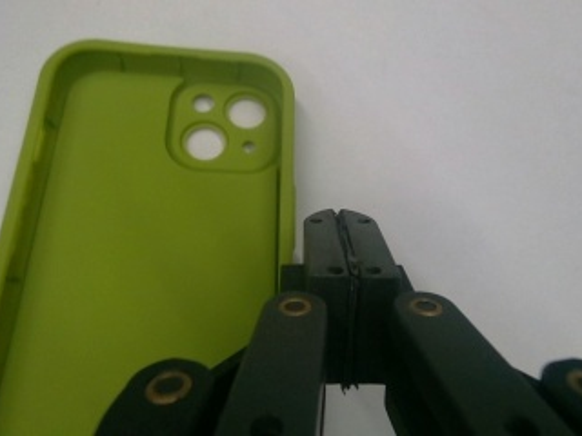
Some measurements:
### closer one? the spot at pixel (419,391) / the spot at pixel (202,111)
spot at pixel (419,391)

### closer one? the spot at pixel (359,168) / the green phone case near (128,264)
green phone case near (128,264)

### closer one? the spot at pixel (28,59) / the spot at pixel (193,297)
spot at pixel (193,297)

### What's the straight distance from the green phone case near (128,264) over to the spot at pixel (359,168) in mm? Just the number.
80

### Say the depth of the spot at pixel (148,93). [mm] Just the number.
133

